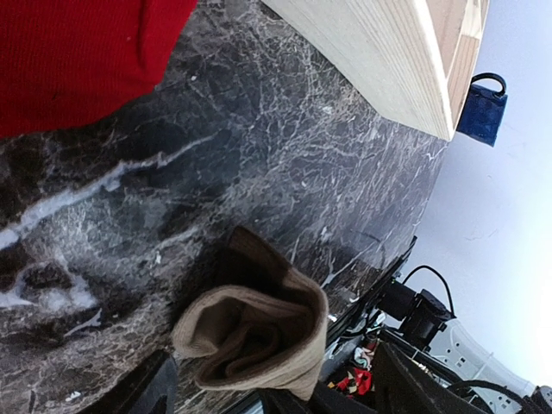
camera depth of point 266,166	13 cm
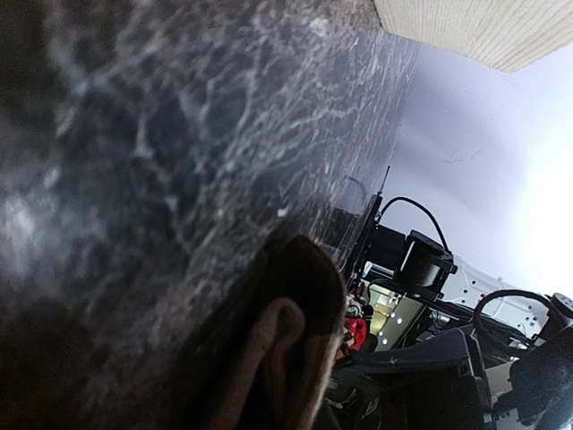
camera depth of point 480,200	56 cm
